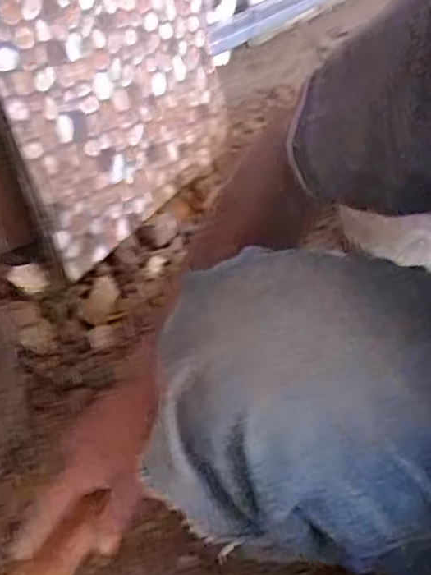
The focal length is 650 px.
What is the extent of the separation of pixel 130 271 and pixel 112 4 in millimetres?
326

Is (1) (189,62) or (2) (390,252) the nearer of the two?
(2) (390,252)

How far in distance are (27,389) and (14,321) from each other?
0.299 feet

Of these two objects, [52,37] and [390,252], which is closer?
[390,252]

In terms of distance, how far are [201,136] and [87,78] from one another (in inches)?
9.61

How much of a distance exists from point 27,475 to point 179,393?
0.385m

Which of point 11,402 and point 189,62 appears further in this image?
point 189,62

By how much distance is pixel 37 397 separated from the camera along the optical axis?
672mm

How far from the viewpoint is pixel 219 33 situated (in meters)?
1.134

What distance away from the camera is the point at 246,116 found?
1.100 m

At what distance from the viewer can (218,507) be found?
1.120 ft

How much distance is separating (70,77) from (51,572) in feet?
1.656

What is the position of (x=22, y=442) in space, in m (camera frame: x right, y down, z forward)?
(-0.191, 0.152, 0.639)

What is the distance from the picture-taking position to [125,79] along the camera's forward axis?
79.3cm

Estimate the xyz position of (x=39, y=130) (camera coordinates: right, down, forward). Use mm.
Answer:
(-191, -171, 684)

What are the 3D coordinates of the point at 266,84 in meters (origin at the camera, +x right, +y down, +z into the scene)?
(0.088, -0.363, 1.161)

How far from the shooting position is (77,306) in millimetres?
768

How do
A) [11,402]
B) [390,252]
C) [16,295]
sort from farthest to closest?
[16,295] → [11,402] → [390,252]

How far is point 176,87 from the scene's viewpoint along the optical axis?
882 millimetres

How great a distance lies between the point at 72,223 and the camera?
0.747m

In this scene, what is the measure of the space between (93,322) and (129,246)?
4.97 inches

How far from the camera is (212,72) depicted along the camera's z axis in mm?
949

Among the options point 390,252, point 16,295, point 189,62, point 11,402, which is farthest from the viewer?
point 189,62
